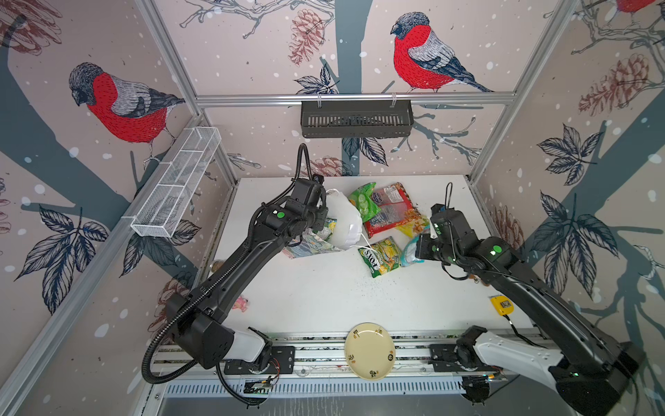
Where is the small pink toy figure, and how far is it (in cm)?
(240, 304), 83.2 cm
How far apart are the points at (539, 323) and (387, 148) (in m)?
0.861
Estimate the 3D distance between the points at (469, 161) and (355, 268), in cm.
76.2
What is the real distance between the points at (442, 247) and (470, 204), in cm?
64.8
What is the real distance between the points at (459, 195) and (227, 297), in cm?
104.6
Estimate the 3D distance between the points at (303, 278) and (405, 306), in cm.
36.4
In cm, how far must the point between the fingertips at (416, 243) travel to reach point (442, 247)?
15.4
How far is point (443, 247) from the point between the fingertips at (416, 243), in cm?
16.1
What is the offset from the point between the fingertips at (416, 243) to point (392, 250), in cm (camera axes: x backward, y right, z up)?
-19.7, -2.9, -6.2
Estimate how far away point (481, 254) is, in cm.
47.9
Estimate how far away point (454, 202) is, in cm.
113.4
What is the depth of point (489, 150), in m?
1.126
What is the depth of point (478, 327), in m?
0.680
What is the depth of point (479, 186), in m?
1.266
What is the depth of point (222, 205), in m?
1.207
